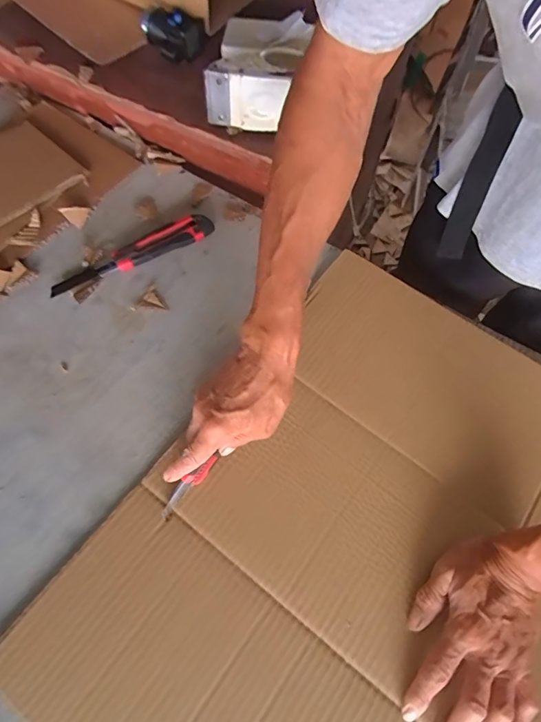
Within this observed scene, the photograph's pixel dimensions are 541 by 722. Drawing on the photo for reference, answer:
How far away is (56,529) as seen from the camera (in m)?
0.429

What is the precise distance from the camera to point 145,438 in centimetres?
47.4

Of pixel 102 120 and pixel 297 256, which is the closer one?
pixel 297 256

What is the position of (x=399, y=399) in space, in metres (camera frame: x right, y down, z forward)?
(0.155, 0.047, 0.515)

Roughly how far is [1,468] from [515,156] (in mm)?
623

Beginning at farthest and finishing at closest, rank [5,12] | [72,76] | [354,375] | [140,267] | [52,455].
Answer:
1. [5,12]
2. [72,76]
3. [140,267]
4. [354,375]
5. [52,455]

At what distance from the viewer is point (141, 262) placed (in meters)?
0.570

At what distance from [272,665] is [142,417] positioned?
0.274 meters

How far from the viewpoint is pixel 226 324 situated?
1.775ft

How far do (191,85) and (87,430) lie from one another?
54.1 cm

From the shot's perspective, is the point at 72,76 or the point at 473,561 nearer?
the point at 473,561

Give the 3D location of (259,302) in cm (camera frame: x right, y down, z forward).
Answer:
(-1.0, -5.3, 38.6)

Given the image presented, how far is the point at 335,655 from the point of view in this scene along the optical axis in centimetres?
39.1

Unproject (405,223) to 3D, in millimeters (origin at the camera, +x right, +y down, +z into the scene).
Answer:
(480, -487, 1525)

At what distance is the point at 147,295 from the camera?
54.7 cm

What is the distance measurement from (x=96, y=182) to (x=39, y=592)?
20.77 inches

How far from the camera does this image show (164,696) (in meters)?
0.369

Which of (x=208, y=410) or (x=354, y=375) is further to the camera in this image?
(x=354, y=375)

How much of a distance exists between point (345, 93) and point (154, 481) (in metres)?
0.402

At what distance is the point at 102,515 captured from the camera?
1.435 ft

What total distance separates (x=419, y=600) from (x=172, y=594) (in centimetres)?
23.0

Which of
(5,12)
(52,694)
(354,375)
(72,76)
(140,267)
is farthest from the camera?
(5,12)

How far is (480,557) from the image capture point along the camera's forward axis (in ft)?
1.310
